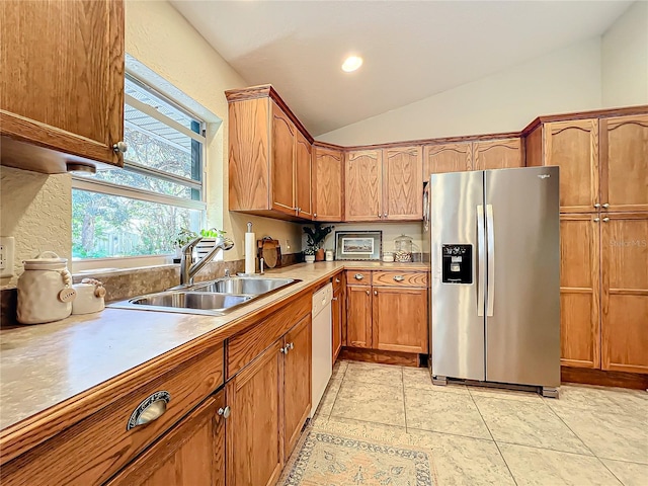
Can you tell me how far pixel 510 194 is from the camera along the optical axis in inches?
88.0

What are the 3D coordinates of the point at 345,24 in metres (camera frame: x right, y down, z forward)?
(0.15, -1.49, 2.03)

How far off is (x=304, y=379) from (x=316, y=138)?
2968 millimetres

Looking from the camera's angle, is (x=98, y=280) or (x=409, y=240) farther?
(x=409, y=240)

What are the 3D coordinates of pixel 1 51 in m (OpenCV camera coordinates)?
(-0.68, -0.40, 0.62)

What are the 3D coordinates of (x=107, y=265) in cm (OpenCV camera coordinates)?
(-100, 10, 137)

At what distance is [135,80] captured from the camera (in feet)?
5.01

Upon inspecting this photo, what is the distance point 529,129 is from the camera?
2.74 meters

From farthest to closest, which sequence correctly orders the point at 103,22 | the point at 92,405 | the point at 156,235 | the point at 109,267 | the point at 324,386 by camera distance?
the point at 324,386 → the point at 156,235 → the point at 109,267 → the point at 103,22 → the point at 92,405

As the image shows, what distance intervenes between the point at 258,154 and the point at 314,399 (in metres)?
1.65

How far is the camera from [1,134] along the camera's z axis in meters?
0.62

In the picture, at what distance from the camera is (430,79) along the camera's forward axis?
3.02 metres

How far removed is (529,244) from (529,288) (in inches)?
12.9

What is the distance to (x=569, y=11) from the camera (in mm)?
2494

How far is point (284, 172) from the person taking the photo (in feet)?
7.66

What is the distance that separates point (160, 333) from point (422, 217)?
2.83 m

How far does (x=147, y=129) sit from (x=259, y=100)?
2.51 feet

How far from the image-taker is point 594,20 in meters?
2.68

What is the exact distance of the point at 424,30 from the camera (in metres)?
2.27

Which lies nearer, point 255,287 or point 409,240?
point 255,287

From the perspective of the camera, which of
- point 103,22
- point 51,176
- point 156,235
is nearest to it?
point 103,22

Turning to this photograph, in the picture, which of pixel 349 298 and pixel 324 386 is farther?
pixel 349 298

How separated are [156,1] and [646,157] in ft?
11.3
